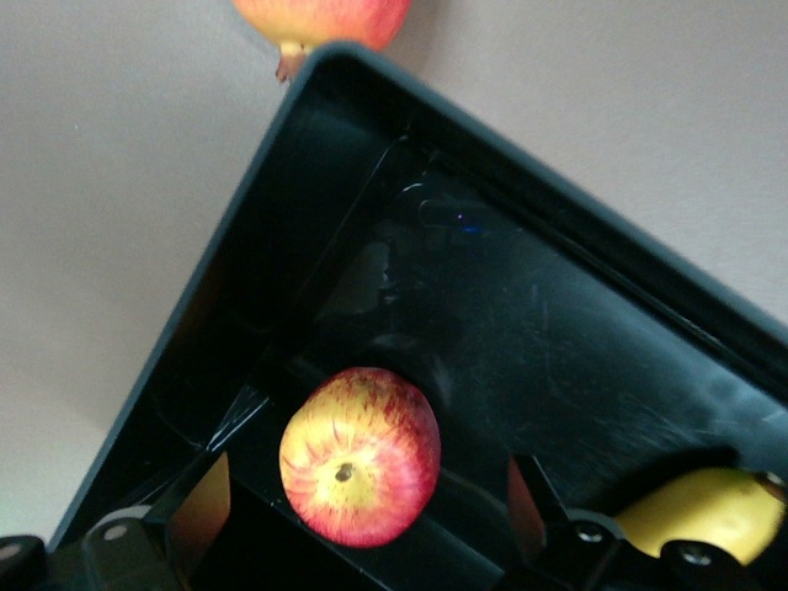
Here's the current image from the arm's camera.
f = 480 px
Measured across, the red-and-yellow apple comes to 67 mm.
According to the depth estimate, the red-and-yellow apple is 191 mm from the camera.
